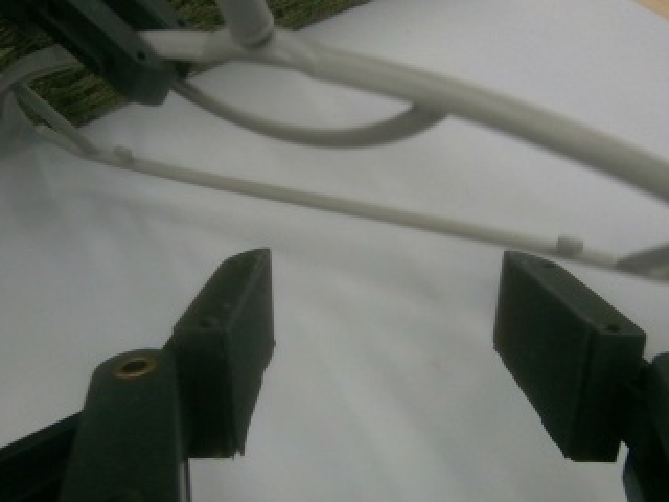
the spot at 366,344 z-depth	219 mm
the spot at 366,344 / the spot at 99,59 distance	160 mm
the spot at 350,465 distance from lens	192 mm
